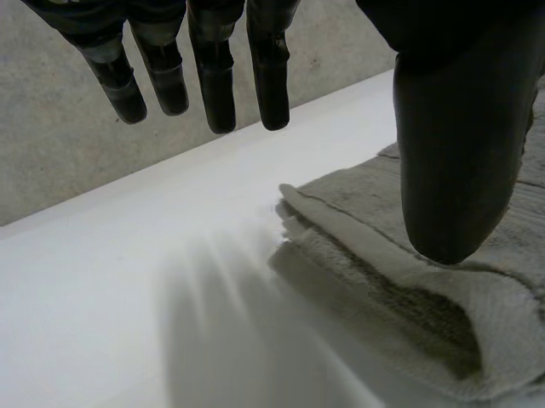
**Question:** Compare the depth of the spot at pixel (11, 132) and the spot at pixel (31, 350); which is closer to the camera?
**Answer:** spot at pixel (31, 350)

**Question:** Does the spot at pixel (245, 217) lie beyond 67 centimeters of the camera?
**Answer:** no

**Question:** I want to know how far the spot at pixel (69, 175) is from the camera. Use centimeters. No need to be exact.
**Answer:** 61

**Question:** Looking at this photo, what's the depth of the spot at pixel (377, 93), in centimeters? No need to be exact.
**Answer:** 66

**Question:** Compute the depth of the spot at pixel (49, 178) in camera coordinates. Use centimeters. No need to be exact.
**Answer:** 60

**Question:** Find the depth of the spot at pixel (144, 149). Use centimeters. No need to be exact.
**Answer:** 65

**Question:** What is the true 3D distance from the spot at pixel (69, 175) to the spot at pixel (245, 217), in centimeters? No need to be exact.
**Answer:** 45

